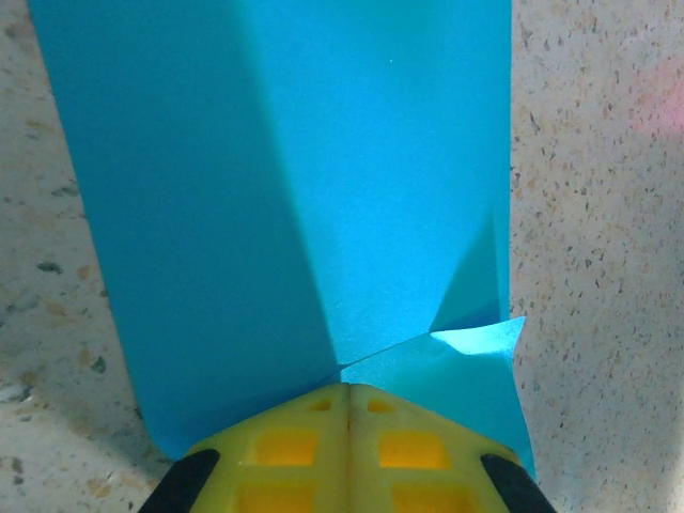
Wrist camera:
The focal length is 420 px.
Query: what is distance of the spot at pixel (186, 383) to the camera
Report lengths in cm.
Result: It's roughly 7.4 centimetres from the lens.
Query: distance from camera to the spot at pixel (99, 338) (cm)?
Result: Looks like 6.6 centimetres.
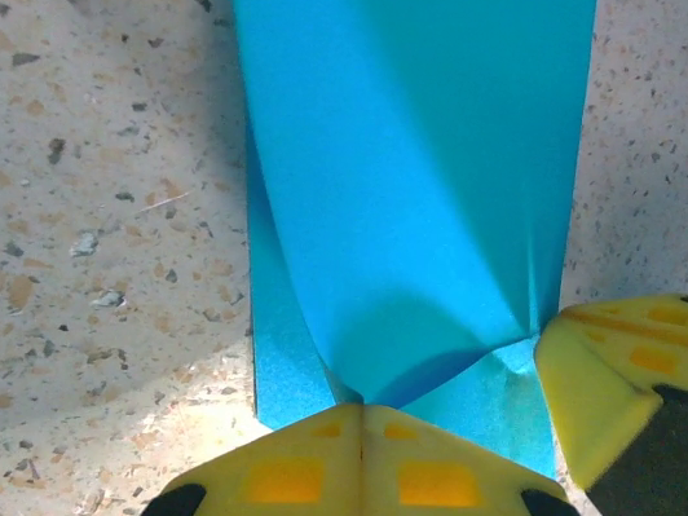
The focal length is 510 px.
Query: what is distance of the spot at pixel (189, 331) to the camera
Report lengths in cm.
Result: It's roughly 10.2 centimetres from the lens.
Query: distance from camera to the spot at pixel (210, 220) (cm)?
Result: Looks like 9.8 centimetres.
